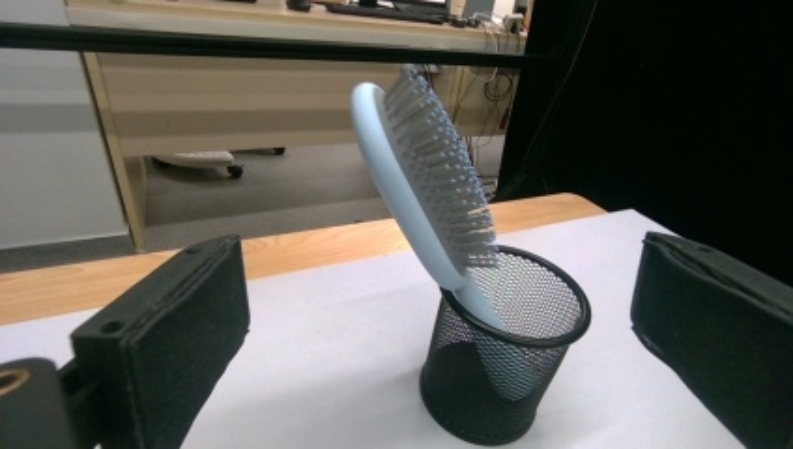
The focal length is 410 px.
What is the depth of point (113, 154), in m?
1.169
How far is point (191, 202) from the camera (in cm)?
160.9
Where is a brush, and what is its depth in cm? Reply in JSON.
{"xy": [414, 152], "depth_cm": 18.1}
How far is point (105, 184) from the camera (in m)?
1.183
